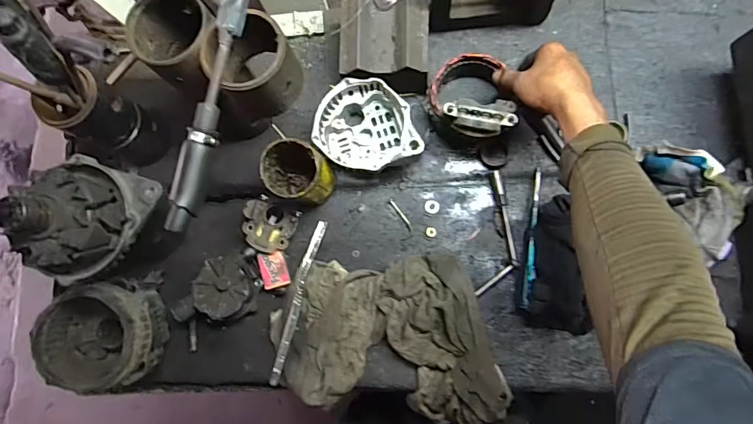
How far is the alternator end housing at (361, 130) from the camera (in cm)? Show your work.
Edges: (311, 140), (424, 140)
True size ~ 15.7 cm
Size in pixels = 424 - 311 = 113 px
Focal length ~ 440 px
Distance = focal length * true size / size in pixels = 440 * 15.7 / 113 = 61.1 cm
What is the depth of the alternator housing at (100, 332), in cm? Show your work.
Edges: (30, 332), (169, 332)
True size ~ 18.8 cm
Size in pixels = 169 - 30 = 139 px
Distance = focal length * true size / size in pixels = 440 * 18.8 / 139 = 59.5 cm
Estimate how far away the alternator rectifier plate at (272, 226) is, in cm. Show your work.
Edges: (241, 226), (297, 226)
True size ~ 8.0 cm
Size in pixels = 297 - 241 = 56 px
Distance = focal length * true size / size in pixels = 440 * 8.0 / 56 = 62.9 cm
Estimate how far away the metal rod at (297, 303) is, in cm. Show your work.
Edges: (319, 220), (269, 384)
True size ~ 24.4 cm
Size in pixels = sqrt((319 - 269)**2 + (384 - 220)**2) = 171 px
Distance = focal length * true size / size in pixels = 440 * 24.4 / 171 = 62.8 cm
